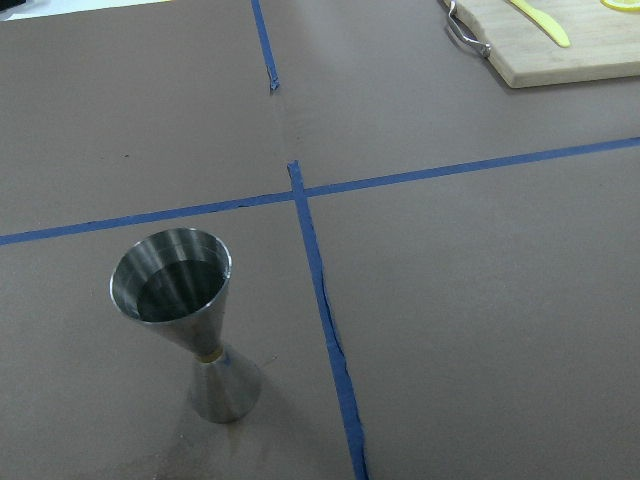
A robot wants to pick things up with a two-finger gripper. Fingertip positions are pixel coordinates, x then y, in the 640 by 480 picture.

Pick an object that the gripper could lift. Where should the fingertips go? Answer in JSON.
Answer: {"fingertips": [[110, 348], [260, 276]]}

